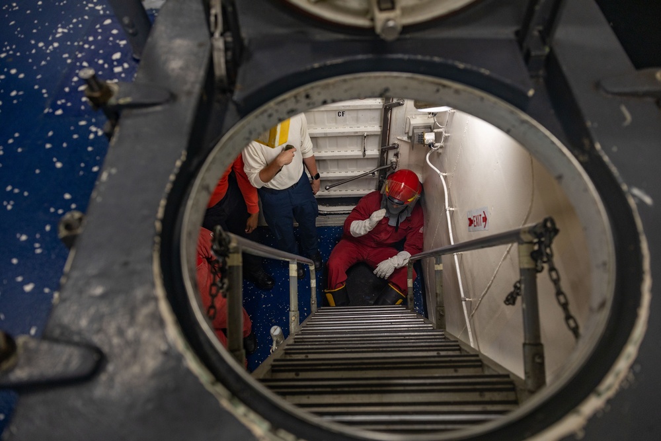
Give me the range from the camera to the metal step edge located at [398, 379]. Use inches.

45.7 inches

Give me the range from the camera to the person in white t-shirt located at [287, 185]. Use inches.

102.2 inches

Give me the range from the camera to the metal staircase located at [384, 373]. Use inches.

49.9 inches

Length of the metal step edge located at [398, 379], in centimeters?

65.2 centimeters

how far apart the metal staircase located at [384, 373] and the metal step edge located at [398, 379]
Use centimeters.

11.1 centimeters

